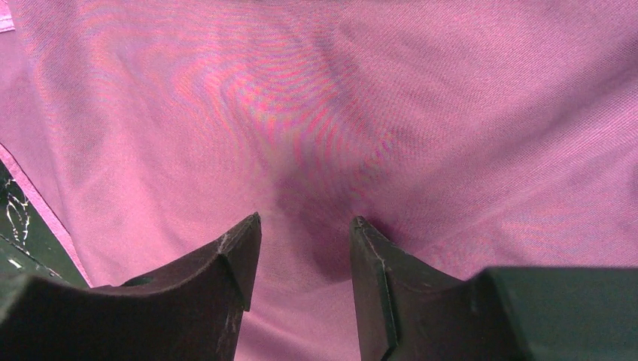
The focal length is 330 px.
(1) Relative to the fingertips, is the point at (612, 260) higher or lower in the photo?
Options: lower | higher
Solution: lower
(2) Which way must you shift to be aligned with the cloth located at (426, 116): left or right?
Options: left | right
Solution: right
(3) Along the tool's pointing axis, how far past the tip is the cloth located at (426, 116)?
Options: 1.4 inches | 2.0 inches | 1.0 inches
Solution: 1.0 inches
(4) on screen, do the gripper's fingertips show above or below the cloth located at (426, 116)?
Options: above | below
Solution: below
